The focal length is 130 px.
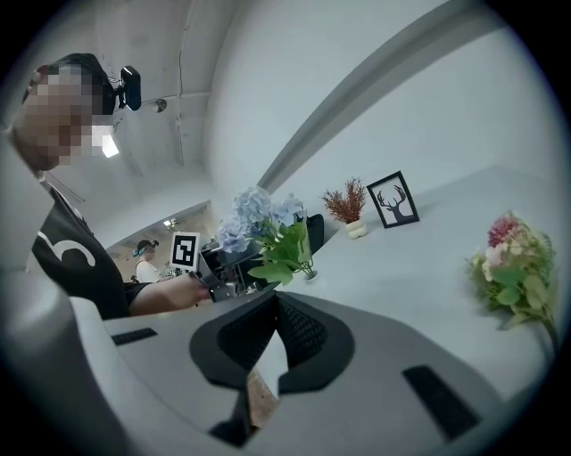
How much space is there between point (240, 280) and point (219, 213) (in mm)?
2667

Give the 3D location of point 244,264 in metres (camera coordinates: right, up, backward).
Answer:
(-0.063, -0.065, -0.234)

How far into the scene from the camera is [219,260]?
0.213m

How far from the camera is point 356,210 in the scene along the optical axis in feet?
1.856

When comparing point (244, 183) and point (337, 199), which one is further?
point (244, 183)

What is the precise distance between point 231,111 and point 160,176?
2152 millimetres

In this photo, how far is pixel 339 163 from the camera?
0.831m

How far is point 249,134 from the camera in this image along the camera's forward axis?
1.150 meters

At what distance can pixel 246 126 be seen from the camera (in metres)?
1.115

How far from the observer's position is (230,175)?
180.8 centimetres

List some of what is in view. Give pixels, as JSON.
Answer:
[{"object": "blue flowers", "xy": [261, 227]}]

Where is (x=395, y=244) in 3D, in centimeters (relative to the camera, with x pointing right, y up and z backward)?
(37.8, -5.4, -36.2)

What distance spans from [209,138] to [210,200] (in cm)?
122.3

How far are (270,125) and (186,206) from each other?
7.498 ft

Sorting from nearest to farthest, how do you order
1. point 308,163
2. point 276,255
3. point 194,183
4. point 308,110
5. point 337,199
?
point 276,255, point 337,199, point 308,110, point 308,163, point 194,183

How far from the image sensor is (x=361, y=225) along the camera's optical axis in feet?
1.846

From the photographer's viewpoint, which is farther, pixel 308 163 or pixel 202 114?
pixel 202 114
